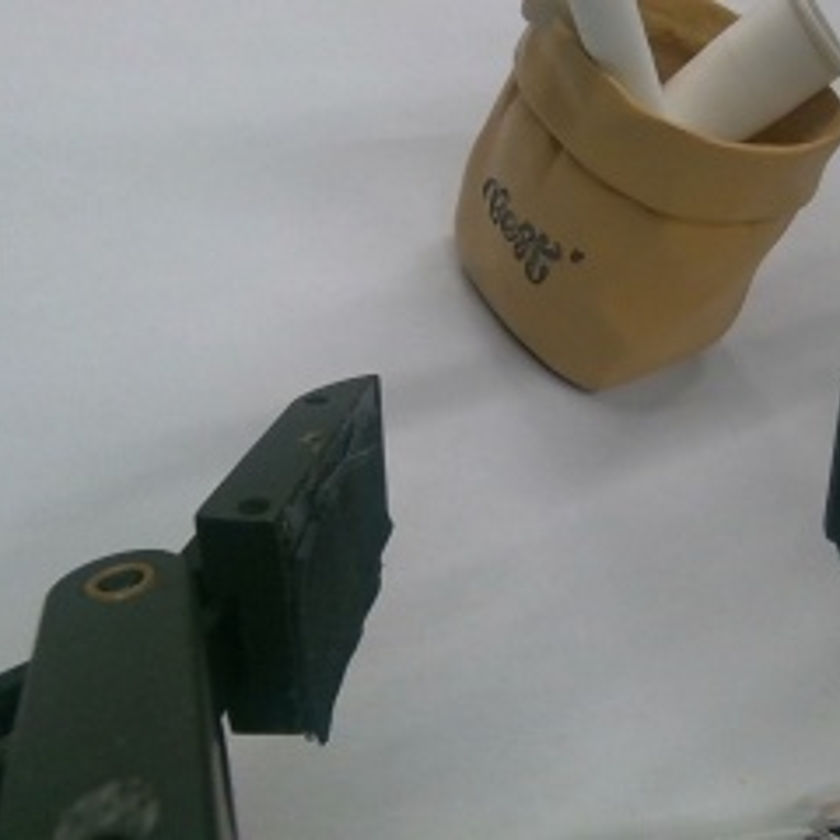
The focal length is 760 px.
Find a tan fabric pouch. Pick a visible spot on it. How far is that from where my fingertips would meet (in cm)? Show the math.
Where the fingertips would meet: pixel (599, 433), depth: about 11.2 cm
Tan fabric pouch: pixel (621, 215), depth: about 16.4 cm
Ahead = object depth - fingertip depth = 16.4 - 11.2 = 5.2 cm
Right of the fingertips: about 0.9 cm
Down from the fingertips: about -4.6 cm
Total distance = sqrt(ahead^2 + right^2 + down^2) = sqrt(5.2^2 + 0.9^2 + (-4.6)^2) = 7.0 cm
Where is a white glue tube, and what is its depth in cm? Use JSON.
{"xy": [775, 61], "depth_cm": 16.6}
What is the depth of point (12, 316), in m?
0.17
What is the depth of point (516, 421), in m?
0.19
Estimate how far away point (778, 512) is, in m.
0.20
